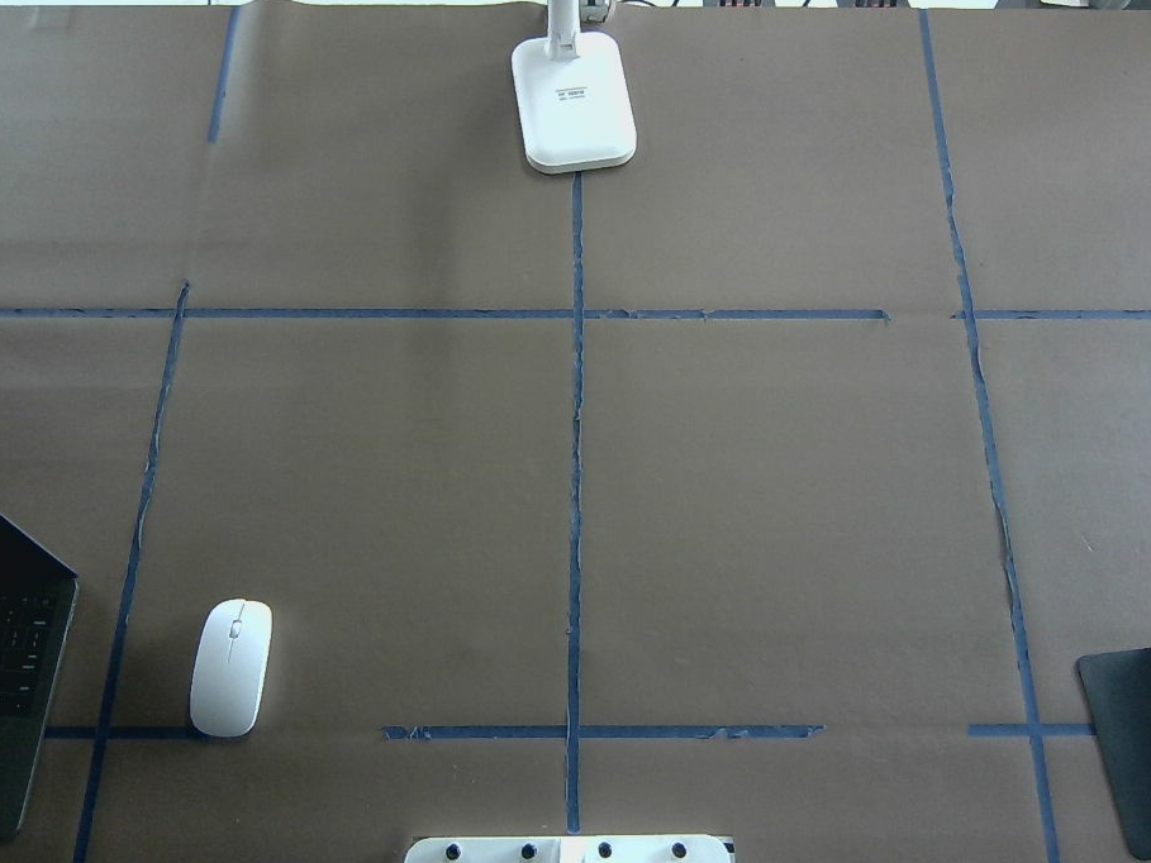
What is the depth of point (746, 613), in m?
0.794
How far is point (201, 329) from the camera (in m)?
0.890
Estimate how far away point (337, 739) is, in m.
0.753
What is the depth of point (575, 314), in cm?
89.7
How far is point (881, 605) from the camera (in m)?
0.798
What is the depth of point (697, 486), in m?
0.835
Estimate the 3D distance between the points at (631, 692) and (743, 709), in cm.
9.9
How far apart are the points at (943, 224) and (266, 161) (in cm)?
73.9
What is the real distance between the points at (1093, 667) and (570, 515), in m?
0.487
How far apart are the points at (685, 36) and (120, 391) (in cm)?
72.9
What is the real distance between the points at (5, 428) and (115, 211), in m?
0.252
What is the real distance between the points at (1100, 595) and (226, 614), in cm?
78.6
